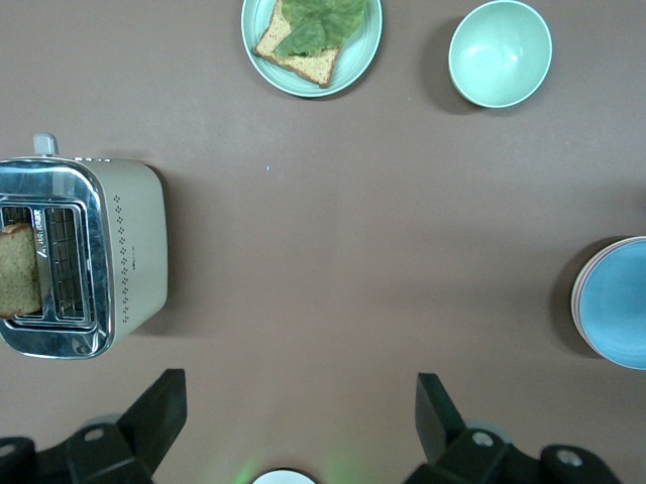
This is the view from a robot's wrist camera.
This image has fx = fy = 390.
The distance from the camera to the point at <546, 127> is 57.6 cm.
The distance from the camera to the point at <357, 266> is 62.8 cm.
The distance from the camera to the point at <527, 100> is 57.1 cm.
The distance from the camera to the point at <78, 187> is 44.6 cm.
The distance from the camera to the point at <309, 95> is 56.9 cm.
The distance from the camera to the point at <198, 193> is 61.7 cm.
